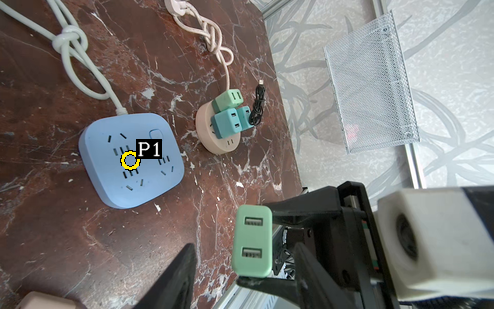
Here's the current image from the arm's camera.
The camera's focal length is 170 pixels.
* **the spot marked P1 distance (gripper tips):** 17.3 centimetres.
